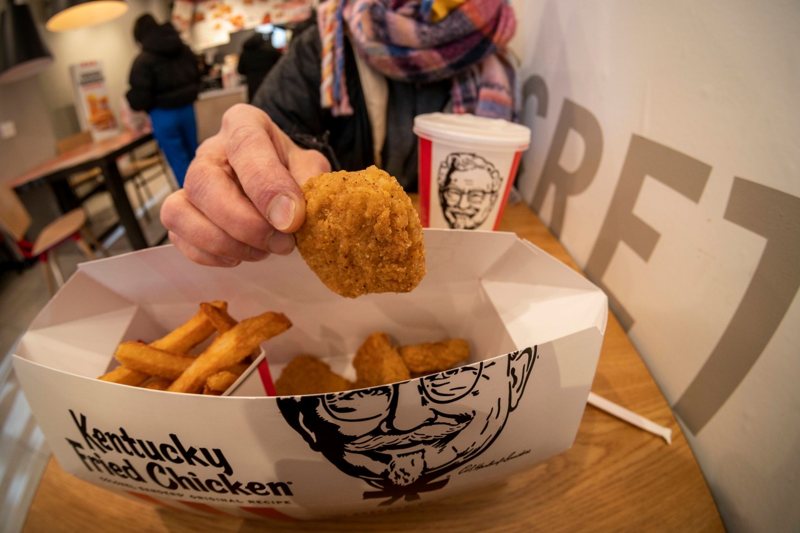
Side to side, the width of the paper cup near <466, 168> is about seventy-five millimetres.
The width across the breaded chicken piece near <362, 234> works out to forty-eight millimetres.
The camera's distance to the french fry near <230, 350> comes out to two hundred eleven millimetres.
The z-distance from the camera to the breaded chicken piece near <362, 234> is one hundred seventy-six millimetres.
